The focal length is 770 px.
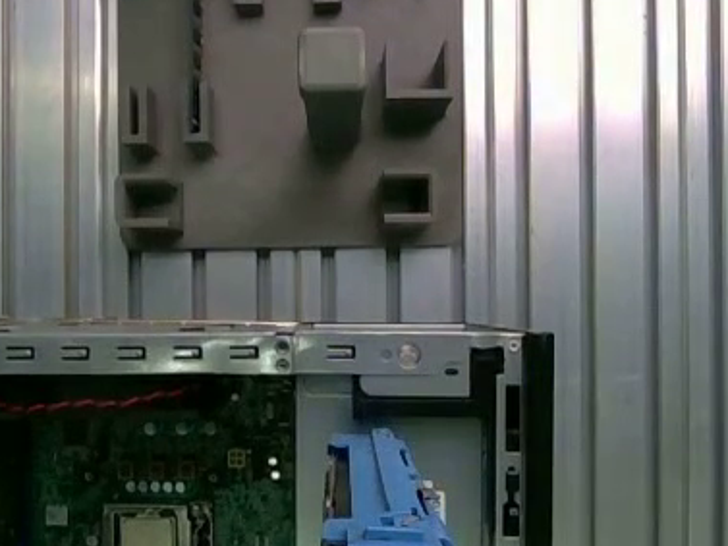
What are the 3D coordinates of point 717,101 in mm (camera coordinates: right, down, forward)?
(217, -105, 480)

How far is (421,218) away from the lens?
428 millimetres

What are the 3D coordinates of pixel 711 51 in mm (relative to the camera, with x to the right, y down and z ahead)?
(214, -136, 481)

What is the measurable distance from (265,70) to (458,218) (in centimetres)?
14.8

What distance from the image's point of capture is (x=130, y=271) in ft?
1.522

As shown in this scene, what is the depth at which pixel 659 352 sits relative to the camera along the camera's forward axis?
0.472m

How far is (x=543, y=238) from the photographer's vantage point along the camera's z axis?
1.553 ft

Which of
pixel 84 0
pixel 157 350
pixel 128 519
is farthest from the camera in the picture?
pixel 84 0

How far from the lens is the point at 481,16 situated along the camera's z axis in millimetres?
479

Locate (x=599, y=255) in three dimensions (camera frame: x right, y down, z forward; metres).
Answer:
(0.144, -0.010, 0.474)

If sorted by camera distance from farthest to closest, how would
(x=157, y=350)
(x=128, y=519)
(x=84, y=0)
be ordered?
1. (x=84, y=0)
2. (x=128, y=519)
3. (x=157, y=350)

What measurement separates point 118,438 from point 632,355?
12.39 inches

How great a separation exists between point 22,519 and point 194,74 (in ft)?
0.916

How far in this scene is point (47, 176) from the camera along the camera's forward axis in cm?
46.5

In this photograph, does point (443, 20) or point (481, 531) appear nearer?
point (481, 531)

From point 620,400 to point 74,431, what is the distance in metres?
0.331

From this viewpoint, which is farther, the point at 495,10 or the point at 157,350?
the point at 495,10

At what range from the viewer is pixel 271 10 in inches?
18.38

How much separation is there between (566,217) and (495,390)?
20.2 cm

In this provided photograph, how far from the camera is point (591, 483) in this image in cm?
46.8

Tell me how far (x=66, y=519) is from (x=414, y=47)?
13.85 inches

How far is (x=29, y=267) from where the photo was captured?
0.462 m

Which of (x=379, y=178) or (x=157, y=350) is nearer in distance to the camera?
(x=157, y=350)
